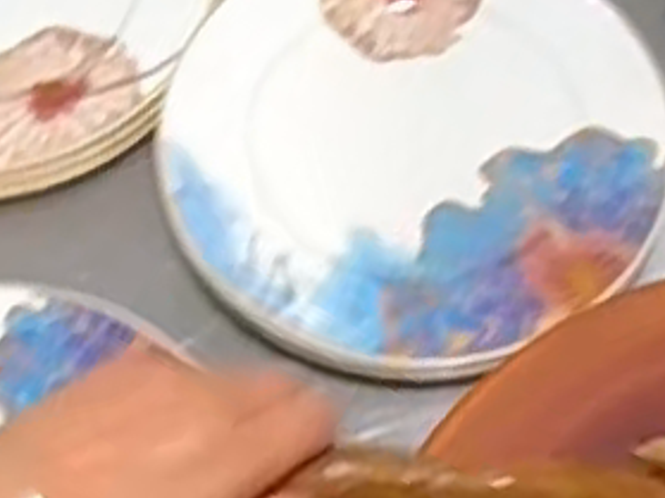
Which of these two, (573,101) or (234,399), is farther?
(573,101)

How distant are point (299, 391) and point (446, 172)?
24.0 centimetres

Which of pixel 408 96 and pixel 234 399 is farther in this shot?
pixel 408 96

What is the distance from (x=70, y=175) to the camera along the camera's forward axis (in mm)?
731

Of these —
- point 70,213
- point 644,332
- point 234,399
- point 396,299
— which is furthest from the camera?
point 70,213

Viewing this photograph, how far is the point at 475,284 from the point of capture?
2.229 ft

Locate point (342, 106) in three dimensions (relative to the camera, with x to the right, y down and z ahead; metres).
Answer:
(0.005, -0.074, 0.730)

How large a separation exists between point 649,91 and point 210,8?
0.236 m

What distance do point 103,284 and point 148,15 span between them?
5.76 inches

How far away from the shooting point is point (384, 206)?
70.4 centimetres

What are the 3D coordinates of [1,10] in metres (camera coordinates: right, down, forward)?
(-0.179, -0.129, 0.772)

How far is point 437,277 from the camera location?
683mm

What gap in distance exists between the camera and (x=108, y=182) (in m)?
0.748

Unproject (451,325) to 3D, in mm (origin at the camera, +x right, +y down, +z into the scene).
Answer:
(56, 36, 663)

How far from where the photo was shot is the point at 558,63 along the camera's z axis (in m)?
0.730

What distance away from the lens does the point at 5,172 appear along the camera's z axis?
0.722m

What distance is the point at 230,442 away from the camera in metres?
0.471

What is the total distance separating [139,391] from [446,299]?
8.68 inches

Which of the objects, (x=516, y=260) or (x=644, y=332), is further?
(x=516, y=260)

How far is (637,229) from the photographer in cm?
67.8

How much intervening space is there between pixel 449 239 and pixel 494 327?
0.058 meters

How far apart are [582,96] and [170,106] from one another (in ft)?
0.694

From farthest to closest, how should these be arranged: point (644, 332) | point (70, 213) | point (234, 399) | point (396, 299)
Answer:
point (70, 213)
point (396, 299)
point (644, 332)
point (234, 399)
